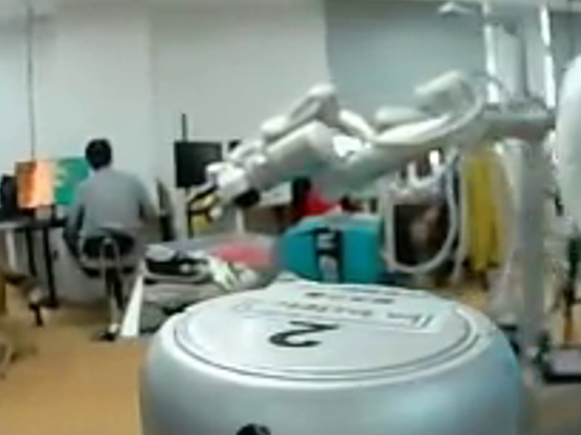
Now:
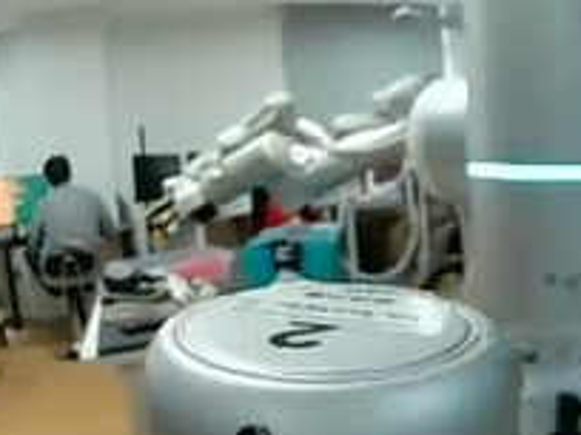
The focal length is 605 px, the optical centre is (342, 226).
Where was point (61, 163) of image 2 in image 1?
[102, 146]
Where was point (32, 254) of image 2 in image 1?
[71, 235]
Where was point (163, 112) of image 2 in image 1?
[207, 99]
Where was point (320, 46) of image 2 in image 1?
[364, 39]
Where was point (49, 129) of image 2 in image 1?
[92, 113]
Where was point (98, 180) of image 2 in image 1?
[139, 165]
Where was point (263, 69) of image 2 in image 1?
[307, 60]
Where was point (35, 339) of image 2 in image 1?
[71, 319]
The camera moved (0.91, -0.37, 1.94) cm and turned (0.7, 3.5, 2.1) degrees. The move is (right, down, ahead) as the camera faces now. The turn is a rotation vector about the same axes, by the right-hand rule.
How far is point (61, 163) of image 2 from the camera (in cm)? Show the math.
Same point in image 1: (102, 146)
Lens distortion: too large to triangulate
Estimated depth ~ 368.5 cm
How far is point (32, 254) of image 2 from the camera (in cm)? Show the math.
Same point in image 1: (71, 235)
Lens distortion: too large to triangulate
Estimated depth ~ 350.3 cm
